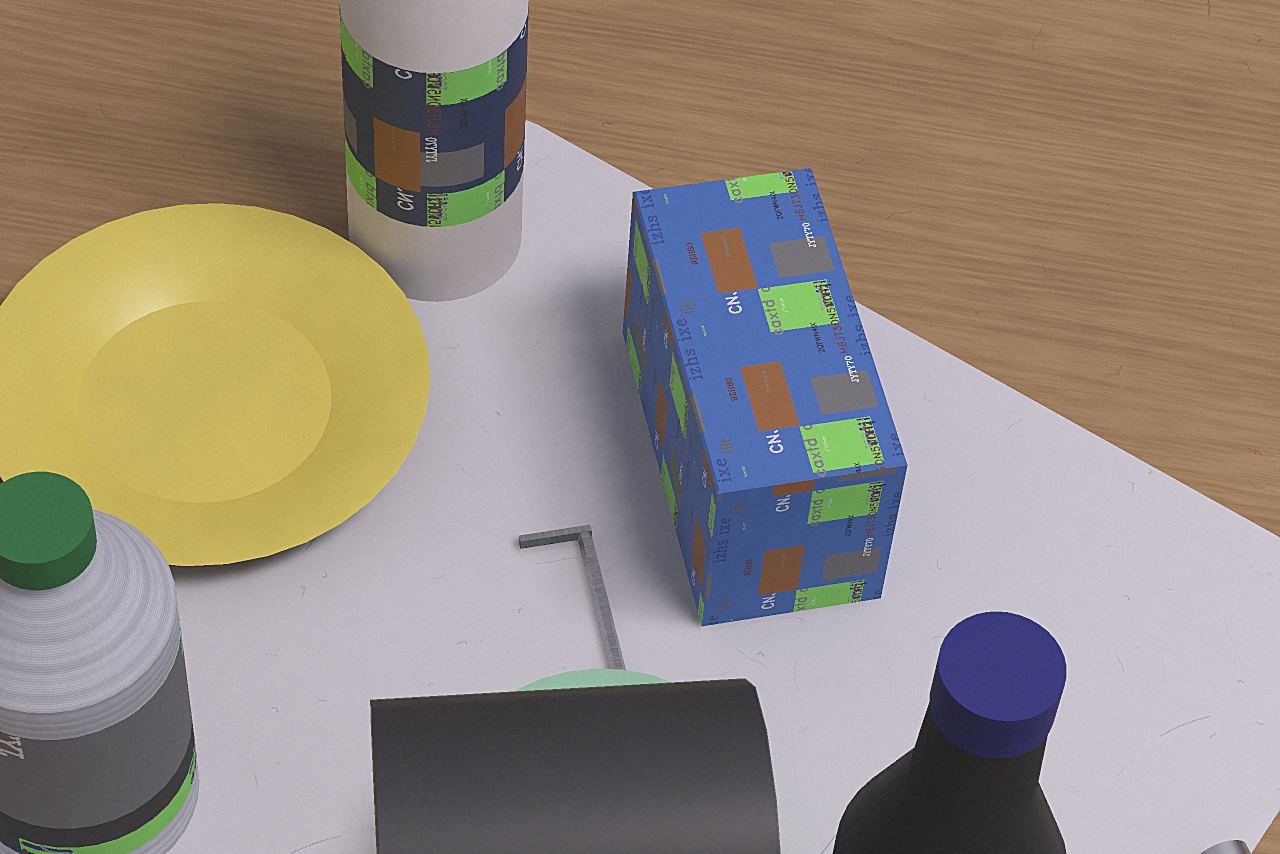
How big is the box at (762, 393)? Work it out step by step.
Physical size: about 14.1 cm
Edges: (706, 182), (820, 607)
Apparent size = sqrt((820 - 706)^2 + (607 - 182)^2) = 440 px
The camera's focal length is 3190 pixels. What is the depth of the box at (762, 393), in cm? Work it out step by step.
Distance = focal length * physical size / apparent size = 3190 * 14.1 / 440 = 102.2 cm
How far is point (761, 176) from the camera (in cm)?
103.1
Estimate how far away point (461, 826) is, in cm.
47.7
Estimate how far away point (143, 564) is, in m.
0.888
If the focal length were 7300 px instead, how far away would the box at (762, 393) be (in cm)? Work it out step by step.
Distance = focal length * physical size / apparent size = 7300 * 14.1 / 440 = 233.9 cm
